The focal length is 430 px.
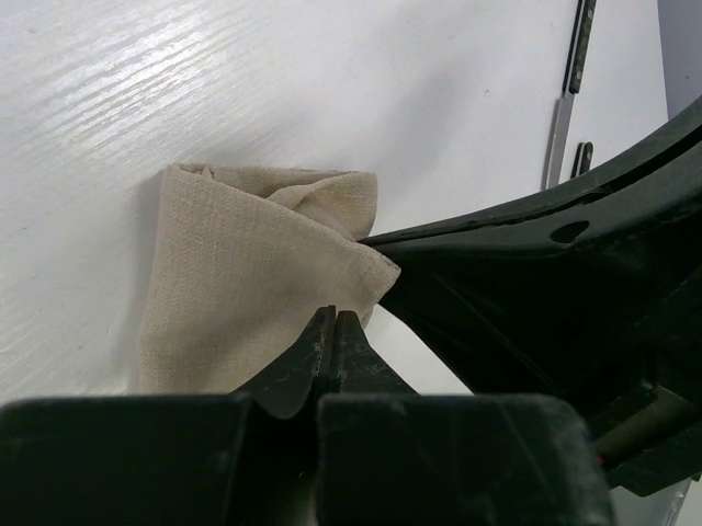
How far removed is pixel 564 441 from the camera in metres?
0.031

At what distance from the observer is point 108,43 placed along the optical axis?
14.3 centimetres

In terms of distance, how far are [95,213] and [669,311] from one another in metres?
0.168

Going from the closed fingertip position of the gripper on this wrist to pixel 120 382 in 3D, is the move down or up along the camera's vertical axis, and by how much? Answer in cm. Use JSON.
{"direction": "down", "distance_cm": 2.7}

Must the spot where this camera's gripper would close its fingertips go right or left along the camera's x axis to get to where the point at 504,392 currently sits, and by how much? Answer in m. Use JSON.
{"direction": "right", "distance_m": 0.052}

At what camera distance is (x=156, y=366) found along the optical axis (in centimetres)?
15.3

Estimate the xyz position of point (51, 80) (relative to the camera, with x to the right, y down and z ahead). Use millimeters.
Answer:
(-96, -60, 135)

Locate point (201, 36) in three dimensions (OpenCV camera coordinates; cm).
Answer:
(-5.8, -8.8, 16.1)

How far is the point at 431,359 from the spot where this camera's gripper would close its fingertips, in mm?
142

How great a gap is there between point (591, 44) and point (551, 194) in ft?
1.010

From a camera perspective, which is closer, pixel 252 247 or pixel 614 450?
pixel 614 450

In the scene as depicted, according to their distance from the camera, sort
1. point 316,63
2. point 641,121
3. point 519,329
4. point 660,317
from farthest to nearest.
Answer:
point 641,121 → point 316,63 → point 519,329 → point 660,317

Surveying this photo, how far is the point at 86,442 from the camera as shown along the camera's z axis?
3.2cm

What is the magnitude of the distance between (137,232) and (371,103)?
127 millimetres

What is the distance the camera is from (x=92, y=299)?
0.495ft

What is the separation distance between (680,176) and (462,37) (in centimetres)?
20.3

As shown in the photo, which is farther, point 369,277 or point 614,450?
point 369,277

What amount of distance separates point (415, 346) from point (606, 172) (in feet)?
0.553

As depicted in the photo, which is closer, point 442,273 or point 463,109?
point 442,273

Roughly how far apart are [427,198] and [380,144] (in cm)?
4.7

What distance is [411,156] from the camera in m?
0.238

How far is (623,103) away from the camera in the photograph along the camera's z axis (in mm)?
397

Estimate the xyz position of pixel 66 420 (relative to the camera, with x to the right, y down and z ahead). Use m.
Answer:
(-0.022, 0.012, 0.033)

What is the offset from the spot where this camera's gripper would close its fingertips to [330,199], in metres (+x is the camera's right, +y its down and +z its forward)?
(-0.003, -0.042, 0.011)

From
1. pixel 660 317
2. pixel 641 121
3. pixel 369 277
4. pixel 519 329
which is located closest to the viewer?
pixel 660 317

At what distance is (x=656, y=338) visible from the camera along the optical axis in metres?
0.091

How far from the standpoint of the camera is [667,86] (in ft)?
1.558
